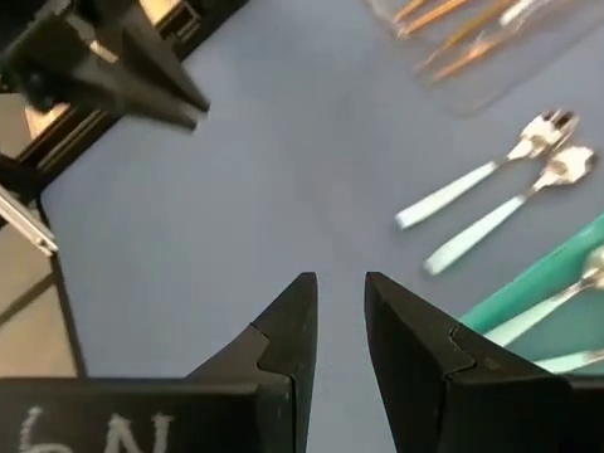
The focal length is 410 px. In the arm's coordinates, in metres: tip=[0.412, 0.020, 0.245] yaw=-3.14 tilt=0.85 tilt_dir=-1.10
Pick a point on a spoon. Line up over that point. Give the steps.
Spoon: at (570, 164)
Going straight down, the gripper lands at: (469, 353)
Gap right in the picture ~ 0.093 m
Gap up in the picture ~ 0.136 m
Picture right, in the arm's axes = (cos(yaw), sin(yaw)) = (cos(-3.14), sin(-3.14)) = (-1.000, -0.002)
Picture up, in the arm's axes = (-sin(yaw), cos(yaw)) = (0.002, -1.000)
Move = gap right * picture right + gap up * picture up = 0.093 * (-1.000, -0.002) + 0.136 * (0.002, -1.000) = (-0.093, -0.136) m
New position = tip + move = (0.412, 0.020) + (-0.093, -0.136) = (0.319, -0.116) m
Distance to move = sqrt((-0.093)**2 + (-0.136)**2) = 0.165 m
Lined up already (within 0.02 m)? 0.165 >= 0.02, so no
